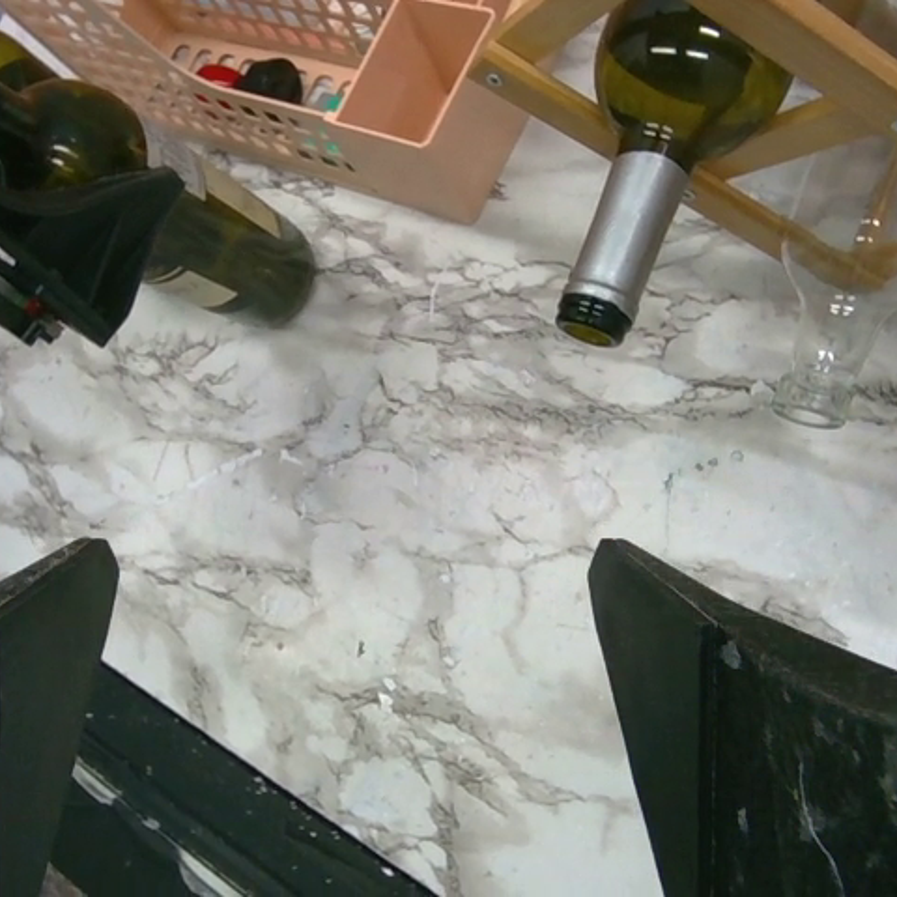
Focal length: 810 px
> Imagine arms parked at each side of the frame. Which arm, right or left, would need to stretch less to reach the wine rack located at (894,98)?
right
> Between saying the wine rack located at (894,98) is on the photo's right and saying it is on the photo's left, which is the mistake, the first or the second?
the second
